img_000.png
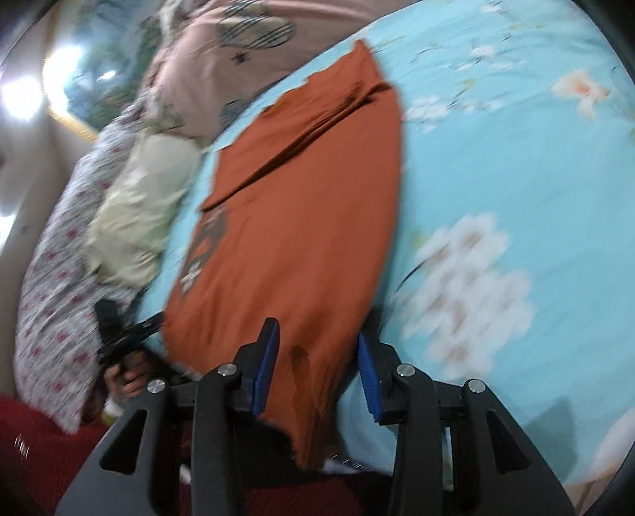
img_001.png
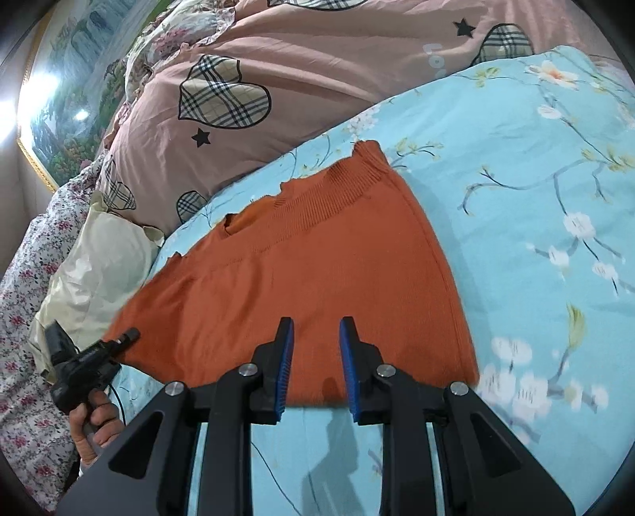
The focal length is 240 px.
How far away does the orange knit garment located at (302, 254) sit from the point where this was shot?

262 millimeters

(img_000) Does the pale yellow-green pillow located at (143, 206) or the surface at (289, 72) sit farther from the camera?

The pale yellow-green pillow located at (143, 206)

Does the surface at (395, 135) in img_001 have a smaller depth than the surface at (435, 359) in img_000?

Nope

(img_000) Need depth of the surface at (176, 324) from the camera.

328 millimeters

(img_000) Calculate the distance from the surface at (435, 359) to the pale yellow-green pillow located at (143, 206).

838 millimeters

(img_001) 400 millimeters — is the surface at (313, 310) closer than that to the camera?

Yep

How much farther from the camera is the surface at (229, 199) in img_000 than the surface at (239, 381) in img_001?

351 millimeters

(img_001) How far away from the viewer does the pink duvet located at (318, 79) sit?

341 millimeters

